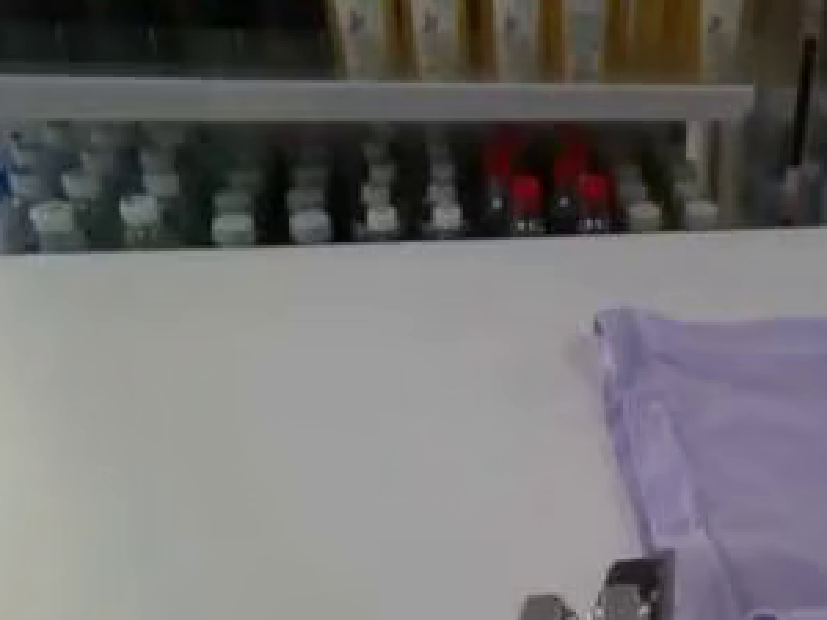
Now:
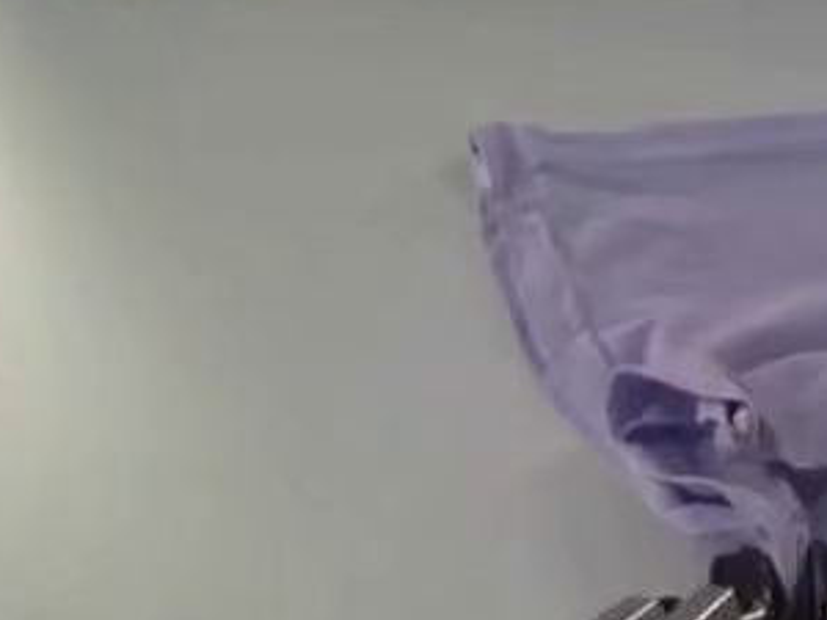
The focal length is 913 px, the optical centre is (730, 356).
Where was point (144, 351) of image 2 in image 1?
out of view
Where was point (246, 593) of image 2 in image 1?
out of view
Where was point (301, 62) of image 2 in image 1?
[320, 405]
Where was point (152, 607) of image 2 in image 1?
out of view
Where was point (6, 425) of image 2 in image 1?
out of view
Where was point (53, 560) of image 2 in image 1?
out of view
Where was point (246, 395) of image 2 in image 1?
out of view
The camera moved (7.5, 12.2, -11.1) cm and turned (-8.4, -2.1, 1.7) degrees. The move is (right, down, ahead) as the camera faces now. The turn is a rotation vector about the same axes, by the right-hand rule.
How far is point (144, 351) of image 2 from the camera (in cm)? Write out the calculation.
In image 1: out of view, so can't triangulate
Depth by eye ≈ 29.4 cm
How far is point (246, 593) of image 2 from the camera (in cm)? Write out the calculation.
In image 1: out of view, so can't triangulate
Depth by eye ≈ 22.9 cm
